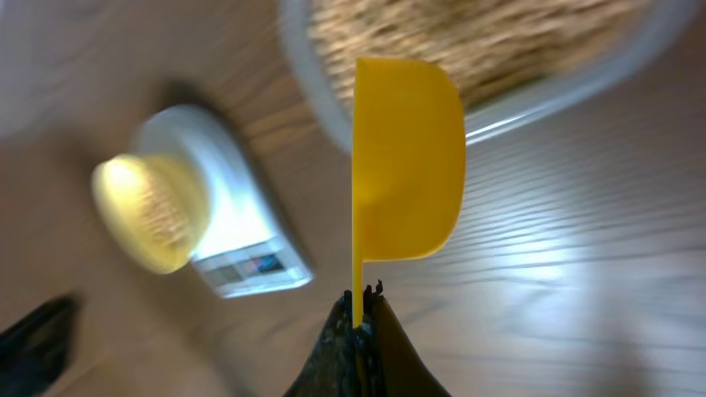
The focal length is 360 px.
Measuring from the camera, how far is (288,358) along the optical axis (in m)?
0.481

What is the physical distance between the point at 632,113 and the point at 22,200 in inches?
40.71

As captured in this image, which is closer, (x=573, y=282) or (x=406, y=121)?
(x=406, y=121)

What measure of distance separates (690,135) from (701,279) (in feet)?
0.292

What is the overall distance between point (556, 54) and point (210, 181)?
293mm

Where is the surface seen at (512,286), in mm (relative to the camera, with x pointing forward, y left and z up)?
(273, -125, -69)

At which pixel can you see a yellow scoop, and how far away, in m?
[407,165], 0.090 m

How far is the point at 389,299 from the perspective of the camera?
1.125ft

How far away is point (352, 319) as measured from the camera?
78 millimetres

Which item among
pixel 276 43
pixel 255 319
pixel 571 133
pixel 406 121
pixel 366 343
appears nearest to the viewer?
pixel 366 343

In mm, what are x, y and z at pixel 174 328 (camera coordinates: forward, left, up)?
(634, 312, -235)

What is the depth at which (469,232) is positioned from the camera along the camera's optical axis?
27.3 centimetres

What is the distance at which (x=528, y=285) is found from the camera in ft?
0.871

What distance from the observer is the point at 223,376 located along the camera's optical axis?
61.4 centimetres

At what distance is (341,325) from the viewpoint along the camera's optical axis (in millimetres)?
75

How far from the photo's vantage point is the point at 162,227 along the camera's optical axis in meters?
0.384

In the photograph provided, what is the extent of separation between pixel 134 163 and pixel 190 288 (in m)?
0.283

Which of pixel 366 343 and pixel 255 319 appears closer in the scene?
pixel 366 343
